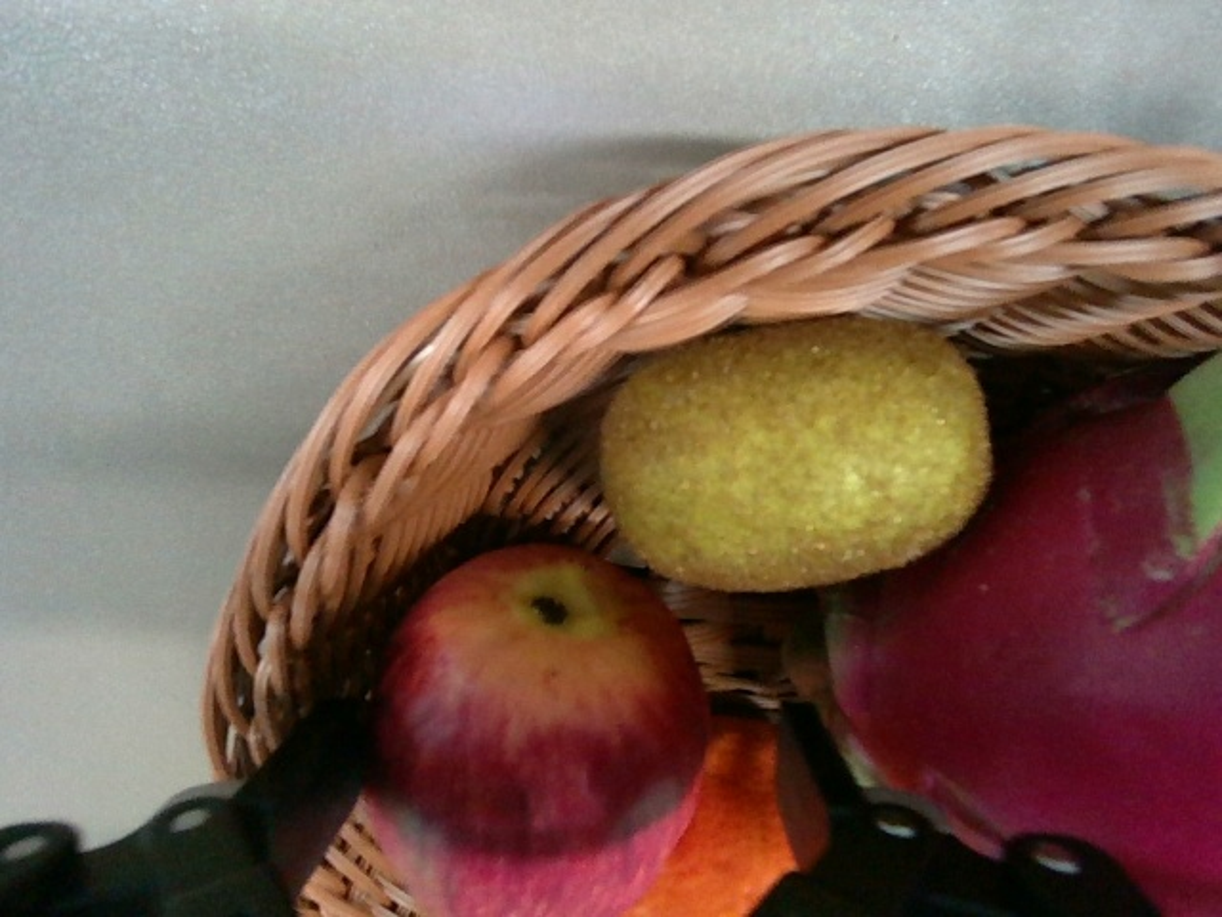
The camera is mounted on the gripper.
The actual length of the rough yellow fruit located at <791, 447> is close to 6.5 cm.
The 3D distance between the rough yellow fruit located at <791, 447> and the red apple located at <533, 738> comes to 6.2 cm.
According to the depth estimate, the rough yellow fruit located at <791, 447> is 11.2 cm from the camera.
